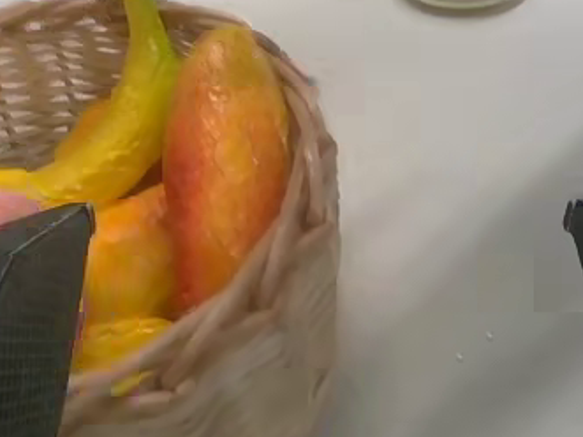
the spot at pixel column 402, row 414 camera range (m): 0.252
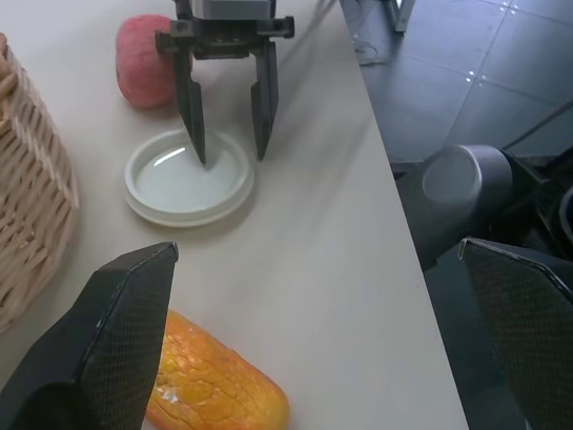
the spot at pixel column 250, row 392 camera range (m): 0.179
